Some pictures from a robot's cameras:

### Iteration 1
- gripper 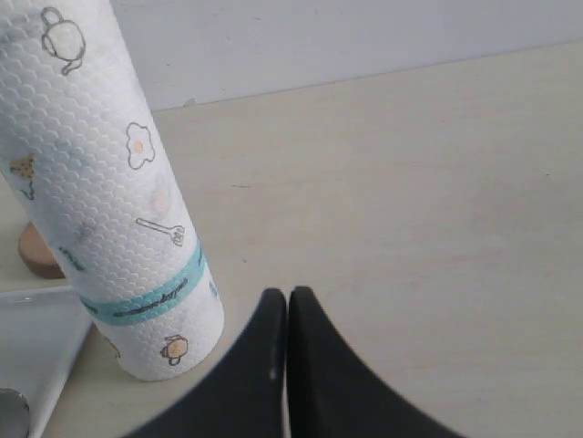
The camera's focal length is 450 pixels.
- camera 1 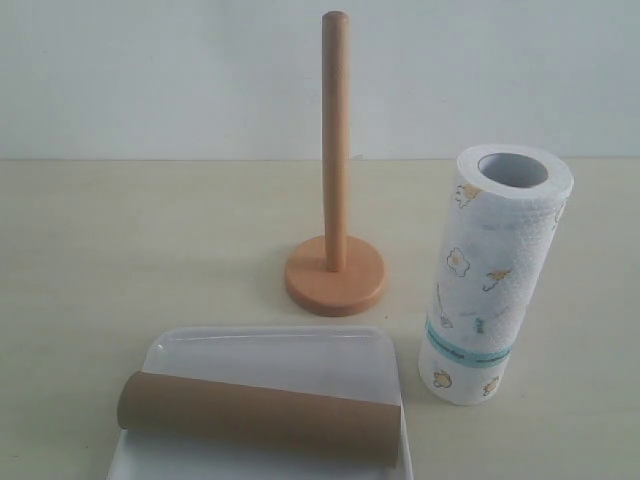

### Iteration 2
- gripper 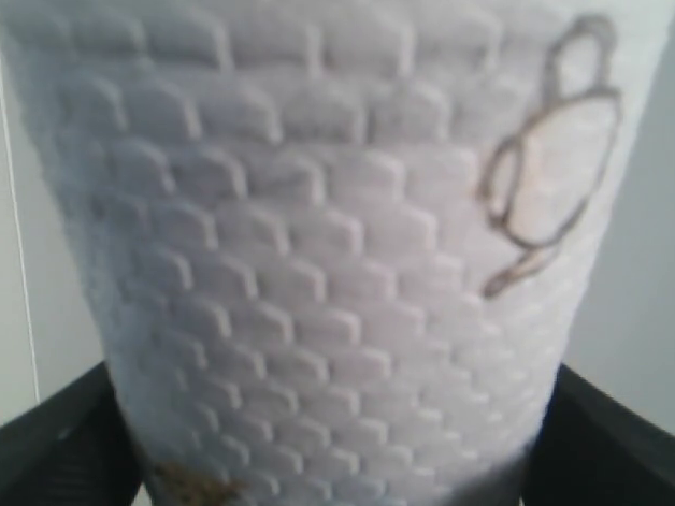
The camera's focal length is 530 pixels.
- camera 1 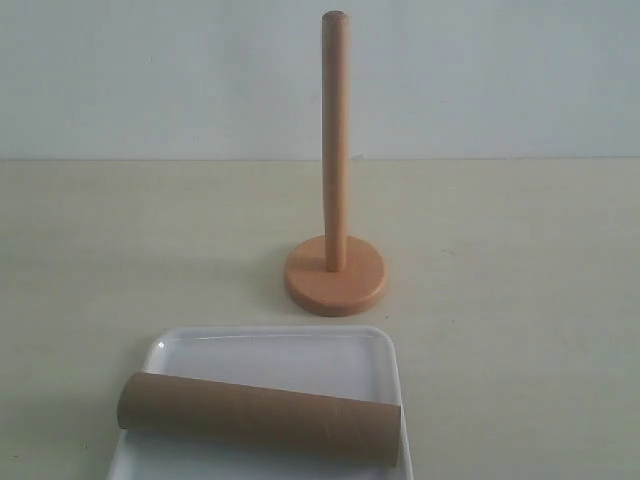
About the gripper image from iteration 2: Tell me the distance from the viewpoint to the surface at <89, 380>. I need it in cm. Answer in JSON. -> {"result_cm": 8.1}
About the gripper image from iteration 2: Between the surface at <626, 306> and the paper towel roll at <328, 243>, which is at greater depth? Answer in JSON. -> {"result": "surface at <626, 306>"}
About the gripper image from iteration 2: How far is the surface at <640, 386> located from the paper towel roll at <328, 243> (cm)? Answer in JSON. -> {"result_cm": 47.3}
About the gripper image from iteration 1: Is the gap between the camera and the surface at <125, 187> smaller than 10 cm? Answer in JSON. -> {"result": false}
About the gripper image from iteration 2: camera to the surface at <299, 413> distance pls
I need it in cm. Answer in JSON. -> {"result_cm": 6.3}
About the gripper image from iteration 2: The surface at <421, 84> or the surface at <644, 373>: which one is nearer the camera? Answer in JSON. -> {"result": "surface at <421, 84>"}
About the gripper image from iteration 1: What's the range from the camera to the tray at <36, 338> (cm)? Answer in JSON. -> {"result_cm": 36.2}
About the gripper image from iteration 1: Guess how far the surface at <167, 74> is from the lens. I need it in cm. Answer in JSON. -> {"result_cm": 66.4}
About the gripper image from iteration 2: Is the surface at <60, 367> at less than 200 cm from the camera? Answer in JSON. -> {"result": true}
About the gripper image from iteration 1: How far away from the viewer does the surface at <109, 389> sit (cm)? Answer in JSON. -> {"result_cm": 31.4}
